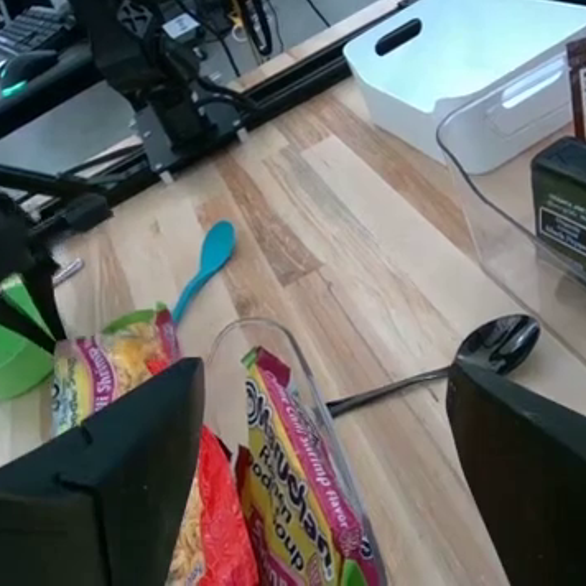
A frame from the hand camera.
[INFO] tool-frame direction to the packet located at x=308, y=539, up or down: down
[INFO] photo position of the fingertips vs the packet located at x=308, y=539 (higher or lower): higher
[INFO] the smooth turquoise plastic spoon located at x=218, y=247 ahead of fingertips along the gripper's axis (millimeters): 406
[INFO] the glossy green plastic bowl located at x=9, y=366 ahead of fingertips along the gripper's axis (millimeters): 303
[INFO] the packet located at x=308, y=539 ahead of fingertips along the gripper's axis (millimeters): 68
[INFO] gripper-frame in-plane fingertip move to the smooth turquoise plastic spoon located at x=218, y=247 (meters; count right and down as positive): [-0.069, 0.088]
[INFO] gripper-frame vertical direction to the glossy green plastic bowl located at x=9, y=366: down
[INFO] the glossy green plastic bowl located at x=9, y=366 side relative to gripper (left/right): left
